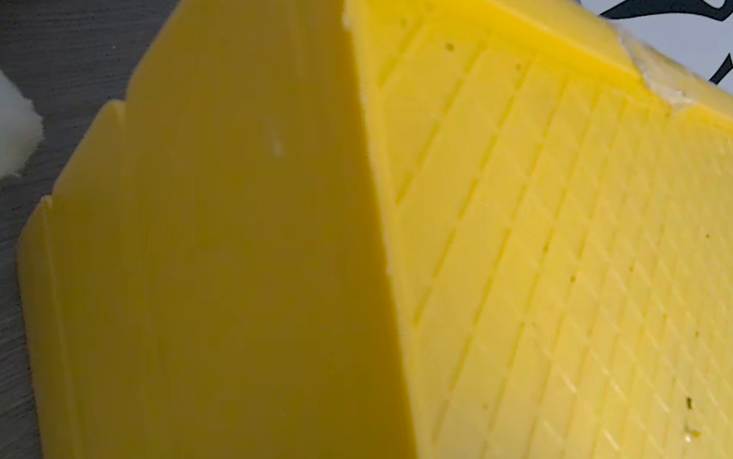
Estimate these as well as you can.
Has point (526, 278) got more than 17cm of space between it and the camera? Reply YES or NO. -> NO
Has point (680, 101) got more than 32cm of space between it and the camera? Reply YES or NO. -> NO
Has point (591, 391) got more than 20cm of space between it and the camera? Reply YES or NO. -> NO
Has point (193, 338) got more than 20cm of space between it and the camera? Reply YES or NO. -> NO
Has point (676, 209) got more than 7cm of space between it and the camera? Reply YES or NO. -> YES
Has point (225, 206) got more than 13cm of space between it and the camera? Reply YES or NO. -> NO
